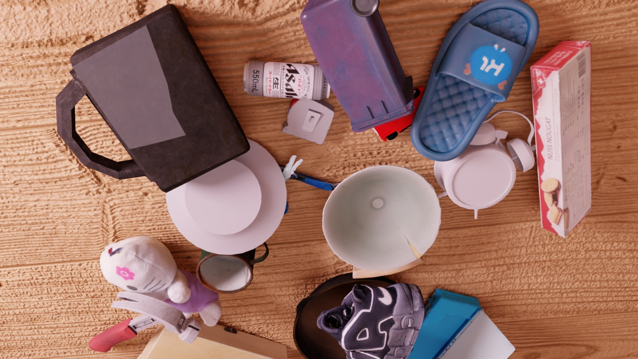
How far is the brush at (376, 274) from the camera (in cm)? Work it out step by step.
Edge pixels: (352, 272), (422, 262)
Physical size across the line of sight ≈ 11.7 cm
Size in the image = sqrt((422 - 352)^2 + (272 - 262)^2) = 71 px
Focal length ≈ 460 px
Distance from the camera = focal length * physical size / size in the image = 460 * 11.7 / 71 = 75.8 cm
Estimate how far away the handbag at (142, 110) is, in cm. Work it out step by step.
Edge pixels: (101, 39), (177, 187)
Physical size across the line of sight ≈ 20.7 cm
Size in the image = sqrt((177 - 101)^2 + (187 - 39)^2) = 166 px
Distance from the camera = focal length * physical size / size in the image = 460 * 20.7 / 166 = 57.4 cm
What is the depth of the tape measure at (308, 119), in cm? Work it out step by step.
Edge pixels: (288, 111), (330, 125)
Physical size across the line of sight ≈ 6.1 cm
Size in the image = sqrt((330 - 288)^2 + (125 - 111)^2) = 44 px
Distance from the camera = focal length * physical size / size in the image = 460 * 6.1 / 44 = 63.8 cm
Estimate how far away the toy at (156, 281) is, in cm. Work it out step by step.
Edge pixels: (100, 254), (220, 307)
Physical size across the line of sight ≈ 21.1 cm
Size in the image = sqrt((220 - 100)^2 + (307 - 254)^2) = 131 px
Distance from the camera = focal length * physical size / size in the image = 460 * 21.1 / 131 = 74.1 cm
